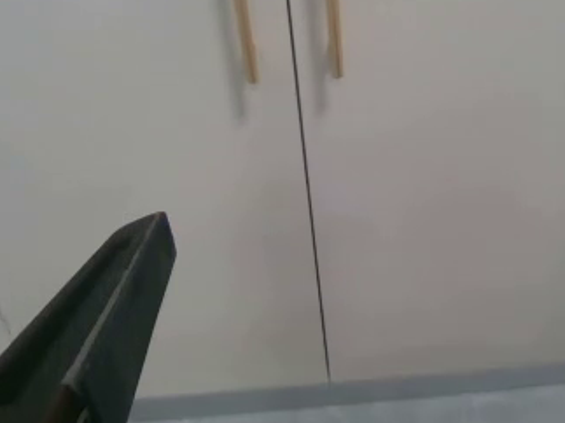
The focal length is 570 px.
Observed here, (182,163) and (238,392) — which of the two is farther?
(238,392)

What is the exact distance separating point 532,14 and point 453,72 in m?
0.091

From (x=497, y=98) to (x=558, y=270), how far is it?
26.6 cm

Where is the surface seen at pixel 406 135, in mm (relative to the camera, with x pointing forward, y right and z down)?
(612, 135, -82)

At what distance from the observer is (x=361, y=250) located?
69.3 centimetres

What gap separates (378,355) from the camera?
794 millimetres

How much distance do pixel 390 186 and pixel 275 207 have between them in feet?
0.438

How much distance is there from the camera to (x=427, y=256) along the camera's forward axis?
698mm

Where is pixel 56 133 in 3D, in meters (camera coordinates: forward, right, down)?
(0.610, -0.226, -0.077)

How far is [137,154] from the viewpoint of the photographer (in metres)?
0.623

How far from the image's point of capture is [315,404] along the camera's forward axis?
2.947ft

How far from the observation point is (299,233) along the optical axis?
0.678 m

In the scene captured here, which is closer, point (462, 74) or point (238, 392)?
point (462, 74)

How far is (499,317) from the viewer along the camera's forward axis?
0.753 meters

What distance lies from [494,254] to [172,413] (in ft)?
1.810

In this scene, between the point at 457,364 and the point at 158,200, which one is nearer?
the point at 158,200

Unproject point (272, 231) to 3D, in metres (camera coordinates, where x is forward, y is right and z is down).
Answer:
(0.676, -0.011, 0.024)

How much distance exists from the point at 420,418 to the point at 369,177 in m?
0.449

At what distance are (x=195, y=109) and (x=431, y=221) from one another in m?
0.297

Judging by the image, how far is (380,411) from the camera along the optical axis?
88.4cm

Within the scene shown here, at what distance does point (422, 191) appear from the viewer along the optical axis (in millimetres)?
649
